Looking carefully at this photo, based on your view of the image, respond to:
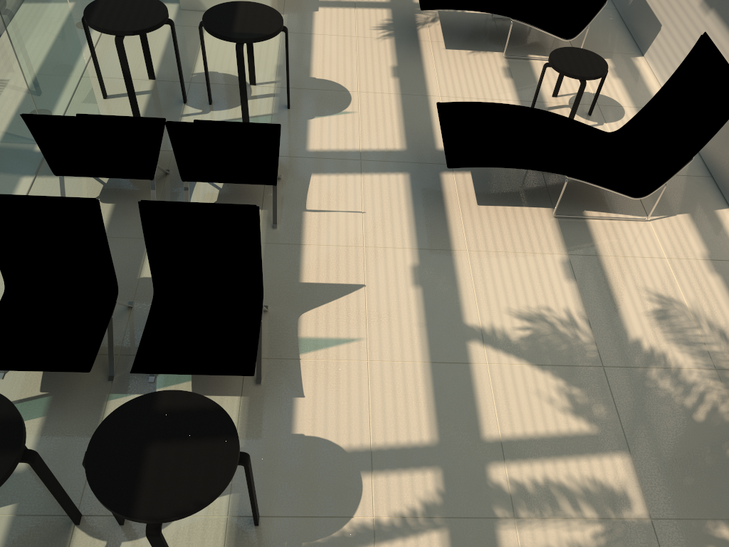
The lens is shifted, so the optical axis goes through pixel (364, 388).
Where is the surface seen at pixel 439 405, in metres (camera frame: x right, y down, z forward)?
(0.49, 0.11, 4.03)

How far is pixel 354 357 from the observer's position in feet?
13.8

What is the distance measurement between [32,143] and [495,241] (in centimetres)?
382

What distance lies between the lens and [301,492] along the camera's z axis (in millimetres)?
3598

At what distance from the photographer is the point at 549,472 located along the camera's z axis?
379cm

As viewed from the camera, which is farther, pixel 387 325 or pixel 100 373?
pixel 387 325

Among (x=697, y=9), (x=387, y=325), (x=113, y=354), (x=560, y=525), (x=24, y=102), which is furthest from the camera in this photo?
(x=697, y=9)

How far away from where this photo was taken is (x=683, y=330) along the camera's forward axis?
180 inches

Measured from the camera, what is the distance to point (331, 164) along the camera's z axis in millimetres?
5446

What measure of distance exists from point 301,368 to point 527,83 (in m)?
4.43

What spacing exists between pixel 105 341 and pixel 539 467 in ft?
9.62

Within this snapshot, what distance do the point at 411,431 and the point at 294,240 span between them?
1.91 metres

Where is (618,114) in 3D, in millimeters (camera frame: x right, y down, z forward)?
(2568, -2779, 6280)

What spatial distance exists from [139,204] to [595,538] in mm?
3294

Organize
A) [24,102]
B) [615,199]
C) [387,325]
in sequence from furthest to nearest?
[615,199] → [24,102] → [387,325]

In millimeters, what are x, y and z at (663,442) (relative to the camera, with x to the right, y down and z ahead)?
(1920, 344, 3982)

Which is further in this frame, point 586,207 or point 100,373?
point 586,207

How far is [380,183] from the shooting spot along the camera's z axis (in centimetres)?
534

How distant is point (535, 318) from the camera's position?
4.54 metres

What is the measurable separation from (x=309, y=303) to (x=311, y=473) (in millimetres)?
1379

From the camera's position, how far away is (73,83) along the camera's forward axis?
4895 mm

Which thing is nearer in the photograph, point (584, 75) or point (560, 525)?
point (560, 525)

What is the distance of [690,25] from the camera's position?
20.9 ft
